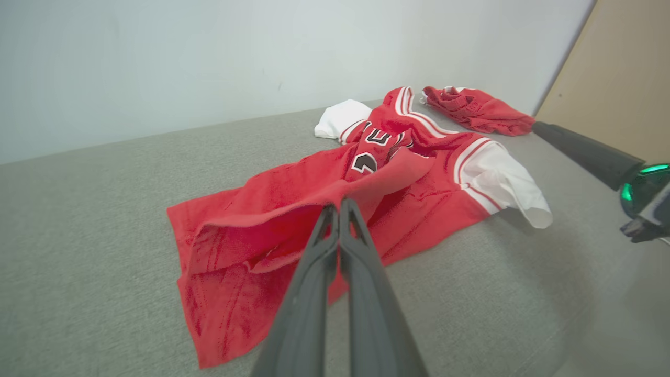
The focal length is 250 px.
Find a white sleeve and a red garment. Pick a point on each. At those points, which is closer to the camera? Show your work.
White sleeve: at (343, 114), depth ≈ 39.0 cm
Red garment: at (466, 105), depth ≈ 43.6 cm
Depths: 39.0 < 43.6
Closer to the camera: white sleeve
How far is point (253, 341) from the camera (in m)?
0.180
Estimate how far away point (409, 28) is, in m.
0.649
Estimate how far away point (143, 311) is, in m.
0.183
